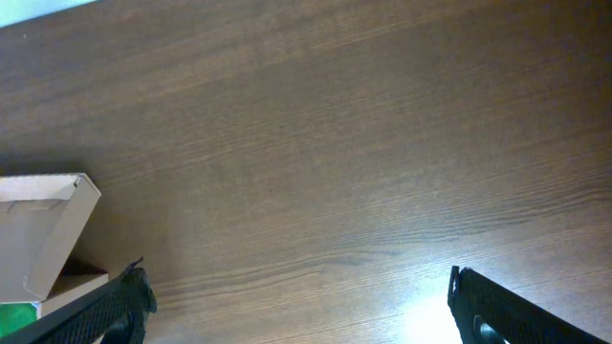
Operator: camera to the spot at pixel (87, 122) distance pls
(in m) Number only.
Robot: 0.412
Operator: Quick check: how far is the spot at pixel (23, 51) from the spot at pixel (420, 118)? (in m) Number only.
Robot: 0.539
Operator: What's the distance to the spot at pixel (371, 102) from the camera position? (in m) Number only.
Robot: 0.398
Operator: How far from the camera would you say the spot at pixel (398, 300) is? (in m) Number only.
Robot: 0.390
